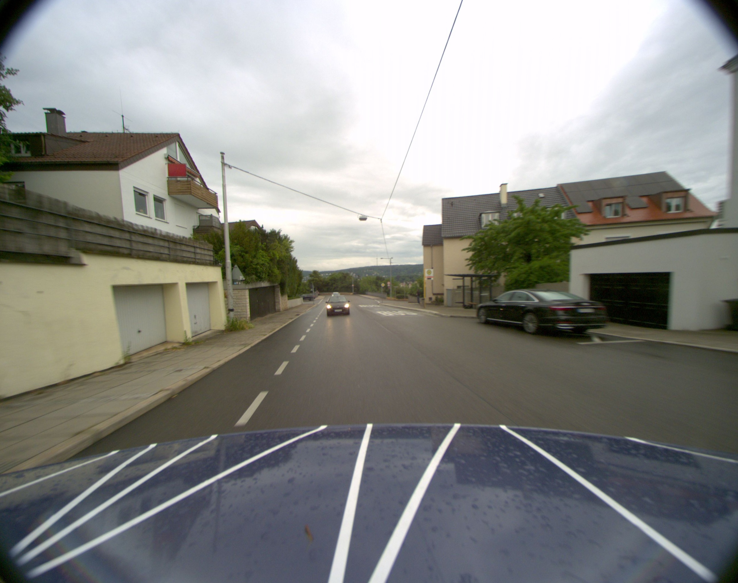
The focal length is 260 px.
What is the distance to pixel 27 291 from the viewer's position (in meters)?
4.50

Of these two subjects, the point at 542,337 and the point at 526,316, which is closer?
the point at 542,337

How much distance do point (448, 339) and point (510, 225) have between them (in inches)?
524

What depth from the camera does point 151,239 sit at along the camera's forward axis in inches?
313

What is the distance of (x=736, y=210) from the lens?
25.3ft

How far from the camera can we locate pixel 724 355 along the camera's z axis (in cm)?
554

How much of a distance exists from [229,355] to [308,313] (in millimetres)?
15593

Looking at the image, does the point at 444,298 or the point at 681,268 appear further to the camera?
the point at 444,298

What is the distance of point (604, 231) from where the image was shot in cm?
2168

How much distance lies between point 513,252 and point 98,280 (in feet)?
62.4

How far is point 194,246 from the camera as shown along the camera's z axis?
34.2 ft

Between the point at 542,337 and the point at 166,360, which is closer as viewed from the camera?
the point at 166,360

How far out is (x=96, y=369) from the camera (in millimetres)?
5584

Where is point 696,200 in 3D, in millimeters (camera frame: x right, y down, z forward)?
(26280, -7551, 20918)

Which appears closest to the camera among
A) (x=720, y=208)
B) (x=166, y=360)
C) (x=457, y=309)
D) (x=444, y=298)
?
(x=166, y=360)

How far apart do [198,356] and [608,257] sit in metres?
15.1

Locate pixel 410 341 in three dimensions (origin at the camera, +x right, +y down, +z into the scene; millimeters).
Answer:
(1286, 1503, 8288)

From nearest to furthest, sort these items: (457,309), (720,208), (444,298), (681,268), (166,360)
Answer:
(166,360) → (681,268) → (720,208) → (457,309) → (444,298)

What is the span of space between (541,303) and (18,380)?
12.0m

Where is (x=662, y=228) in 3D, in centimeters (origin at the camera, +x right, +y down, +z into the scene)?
(2319, -525, 2061)

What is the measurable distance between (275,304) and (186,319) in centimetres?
1541

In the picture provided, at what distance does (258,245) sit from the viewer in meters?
15.7

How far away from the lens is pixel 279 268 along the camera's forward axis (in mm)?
23791
